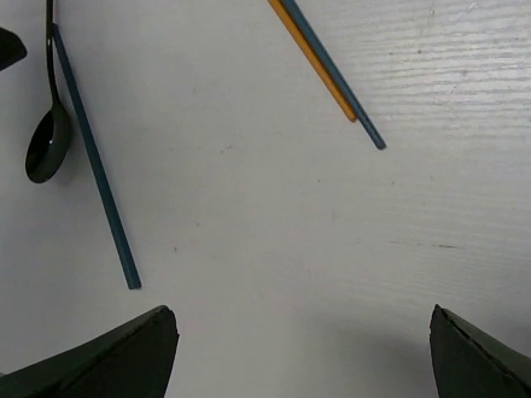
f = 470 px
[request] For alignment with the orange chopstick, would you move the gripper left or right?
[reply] Left.
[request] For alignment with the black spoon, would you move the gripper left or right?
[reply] Left.
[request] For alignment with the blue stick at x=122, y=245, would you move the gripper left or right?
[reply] Left.
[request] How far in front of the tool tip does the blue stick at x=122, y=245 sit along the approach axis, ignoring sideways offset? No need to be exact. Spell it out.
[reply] Thirteen centimetres.
